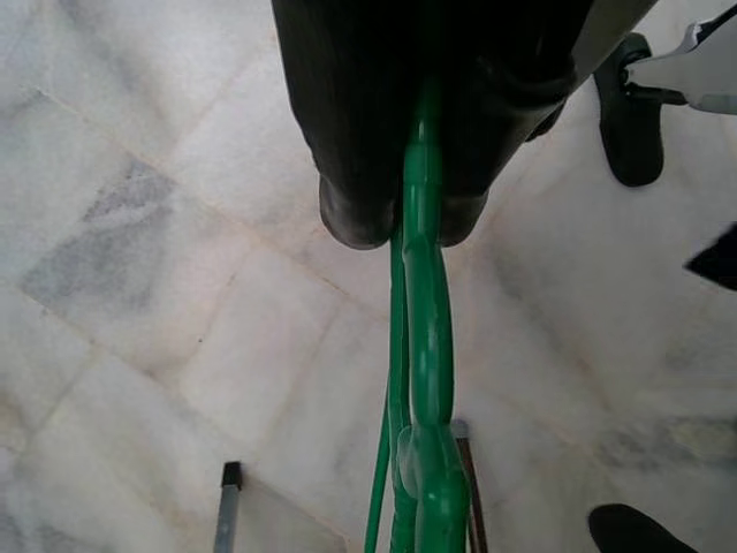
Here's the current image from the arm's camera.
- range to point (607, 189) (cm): 59
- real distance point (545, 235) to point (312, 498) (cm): 47
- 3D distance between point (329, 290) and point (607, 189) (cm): 38
